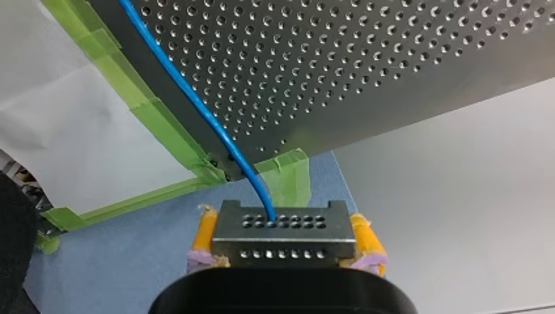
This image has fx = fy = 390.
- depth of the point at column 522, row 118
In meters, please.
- I'd say 0.516 meters.
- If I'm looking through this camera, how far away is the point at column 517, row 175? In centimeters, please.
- It's roughly 58.4 centimeters from the lens.
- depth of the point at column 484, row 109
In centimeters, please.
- The camera is 51.7 centimeters from the point at column 484, row 109.
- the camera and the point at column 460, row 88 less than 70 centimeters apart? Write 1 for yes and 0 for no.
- 1
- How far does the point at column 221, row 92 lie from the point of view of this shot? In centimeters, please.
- It's 43.7 centimeters away.
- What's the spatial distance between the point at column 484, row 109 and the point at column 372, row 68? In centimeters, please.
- Straight line: 20.7 centimeters.
